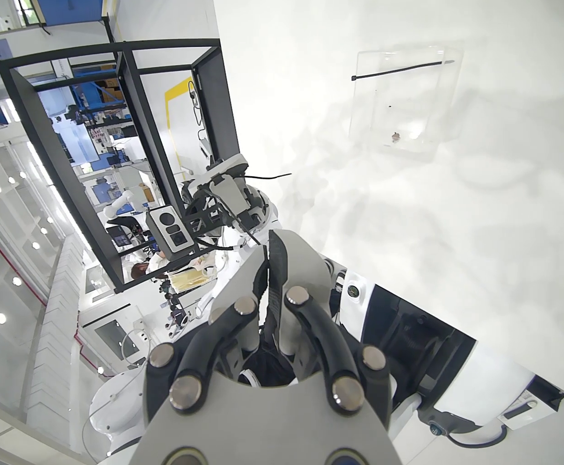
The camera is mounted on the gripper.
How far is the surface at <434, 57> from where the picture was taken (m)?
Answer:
The surface at <434, 57> sits about 0.212 m away.
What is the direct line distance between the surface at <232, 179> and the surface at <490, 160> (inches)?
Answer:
I'd say 11.5 in.
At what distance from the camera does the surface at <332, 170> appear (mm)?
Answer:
Approximately 379 mm.
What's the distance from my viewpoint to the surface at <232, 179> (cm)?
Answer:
The surface at <232, 179> sits about 30.0 cm away.
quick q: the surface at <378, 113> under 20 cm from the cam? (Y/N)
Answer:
N
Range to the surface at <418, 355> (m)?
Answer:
Estimated at 0.726 m.
